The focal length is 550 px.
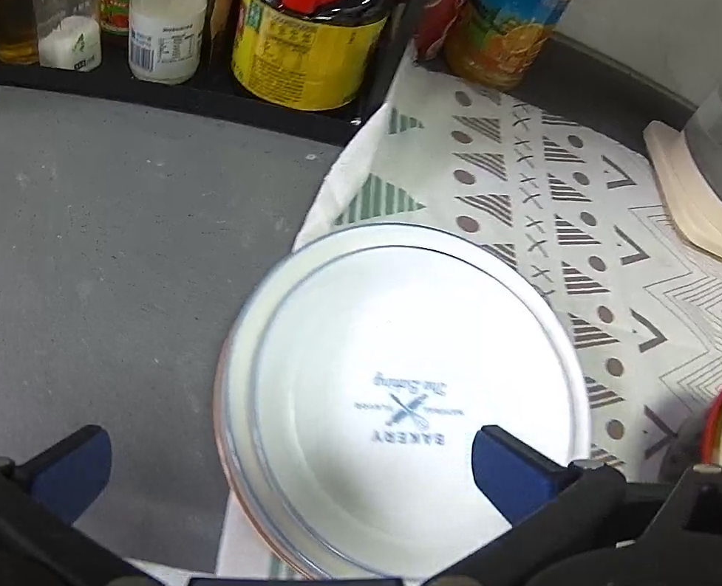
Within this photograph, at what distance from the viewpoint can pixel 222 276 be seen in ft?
1.04

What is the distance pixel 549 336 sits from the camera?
30.6cm

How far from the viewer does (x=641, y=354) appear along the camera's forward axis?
38.3 centimetres

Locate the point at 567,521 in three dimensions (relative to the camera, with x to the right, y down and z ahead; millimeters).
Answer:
(34, 37, 80)

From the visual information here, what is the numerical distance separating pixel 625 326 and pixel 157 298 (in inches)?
13.29

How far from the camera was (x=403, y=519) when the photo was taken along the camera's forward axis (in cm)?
25.5

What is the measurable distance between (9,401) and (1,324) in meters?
0.05

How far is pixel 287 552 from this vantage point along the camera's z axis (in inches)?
8.55

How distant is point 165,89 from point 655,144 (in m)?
0.48

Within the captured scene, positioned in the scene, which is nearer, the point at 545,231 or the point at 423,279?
the point at 423,279

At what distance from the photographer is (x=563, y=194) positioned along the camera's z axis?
44.2cm

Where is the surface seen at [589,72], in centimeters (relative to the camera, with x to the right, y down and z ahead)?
(24.8, -23.1, 51.7)

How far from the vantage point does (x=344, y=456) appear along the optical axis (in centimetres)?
26.3

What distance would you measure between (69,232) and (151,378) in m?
0.11

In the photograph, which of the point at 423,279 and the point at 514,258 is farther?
the point at 514,258

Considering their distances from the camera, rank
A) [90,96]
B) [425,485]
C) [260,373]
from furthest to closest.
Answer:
1. [90,96]
2. [425,485]
3. [260,373]

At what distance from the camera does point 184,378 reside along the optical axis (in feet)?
0.92

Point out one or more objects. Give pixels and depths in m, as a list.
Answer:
- grey counter (4,250): 0.279 m
